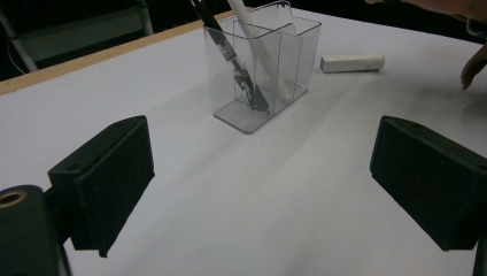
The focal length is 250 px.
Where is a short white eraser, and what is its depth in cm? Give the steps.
Position in the image: (346, 62)
Endpoints: (320, 64), (383, 61)
Size in pixels = sqrt((383 - 320)^2 + (64 - 61)^2) = 63 px
Physical size ≈ 9.2 cm
Distance from the camera = focal length * physical size / size in pixels = 250 * 9.2 / 63 = 36.5 cm
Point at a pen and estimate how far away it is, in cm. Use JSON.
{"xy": [257, 102], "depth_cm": 25.1}
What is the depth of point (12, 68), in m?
1.36
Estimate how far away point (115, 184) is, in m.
0.07
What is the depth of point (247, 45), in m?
0.21
